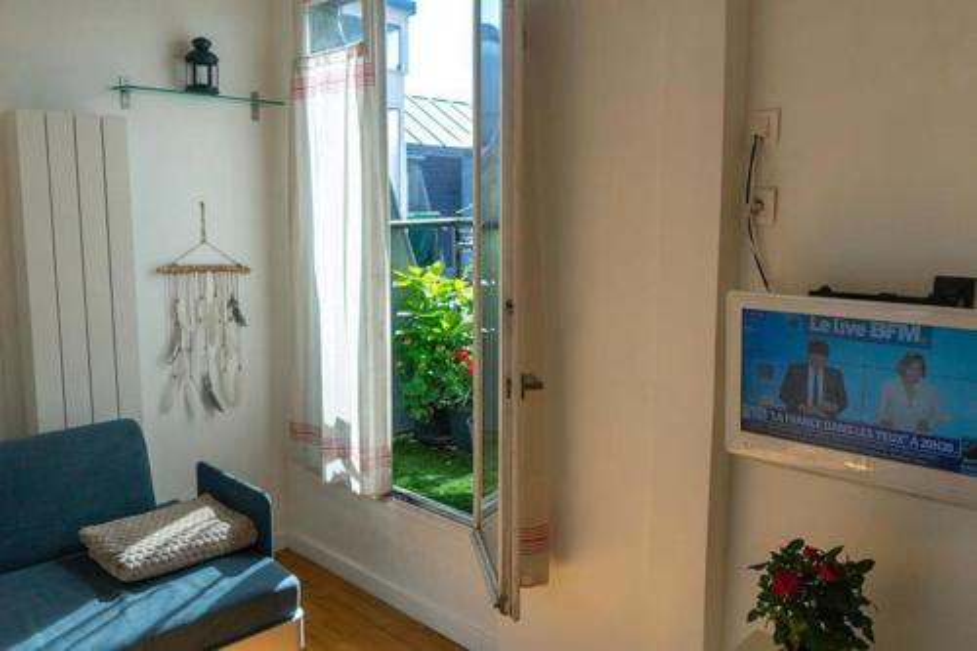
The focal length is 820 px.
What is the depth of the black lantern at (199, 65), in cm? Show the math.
Opposite edges: (201, 36), (201, 94)
Actual size ≈ 22.8 cm
Size in the image = 94 − 36 = 58 px
Distance = focal length × actual size / size in the image = 820 × 22.8 / 58 = 322.3 cm
